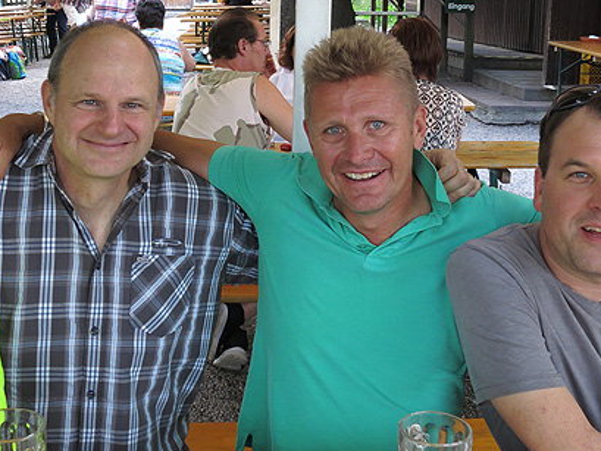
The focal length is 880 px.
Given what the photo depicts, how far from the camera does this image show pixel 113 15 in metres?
11.1

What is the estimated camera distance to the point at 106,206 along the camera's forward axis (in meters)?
2.12

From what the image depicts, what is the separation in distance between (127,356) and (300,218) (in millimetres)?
523

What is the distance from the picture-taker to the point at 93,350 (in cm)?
203

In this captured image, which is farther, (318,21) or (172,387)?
(318,21)

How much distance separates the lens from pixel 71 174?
210 cm

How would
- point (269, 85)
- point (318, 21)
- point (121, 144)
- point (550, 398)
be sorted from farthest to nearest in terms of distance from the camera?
1. point (269, 85)
2. point (318, 21)
3. point (121, 144)
4. point (550, 398)

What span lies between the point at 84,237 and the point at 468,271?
2.90 feet

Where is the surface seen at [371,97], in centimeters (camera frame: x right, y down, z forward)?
(16, -29, 207)

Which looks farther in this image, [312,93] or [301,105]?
[301,105]

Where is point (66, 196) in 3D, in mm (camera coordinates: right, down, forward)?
(-560, -71, 2092)

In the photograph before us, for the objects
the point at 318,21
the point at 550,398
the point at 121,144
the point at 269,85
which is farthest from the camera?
the point at 269,85

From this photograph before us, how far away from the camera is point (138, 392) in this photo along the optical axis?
207cm

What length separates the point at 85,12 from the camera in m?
18.3

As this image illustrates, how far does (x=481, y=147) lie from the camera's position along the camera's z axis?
242 inches

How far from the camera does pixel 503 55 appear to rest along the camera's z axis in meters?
15.2

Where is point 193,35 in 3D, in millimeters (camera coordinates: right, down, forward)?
(-1833, -3225, 15070)

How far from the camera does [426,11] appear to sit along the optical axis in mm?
19363

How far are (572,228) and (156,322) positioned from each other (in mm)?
943

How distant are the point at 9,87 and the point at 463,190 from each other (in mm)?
13649

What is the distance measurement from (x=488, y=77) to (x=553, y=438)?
1228 centimetres

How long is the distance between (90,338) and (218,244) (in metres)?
0.41

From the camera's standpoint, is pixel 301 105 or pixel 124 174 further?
pixel 301 105
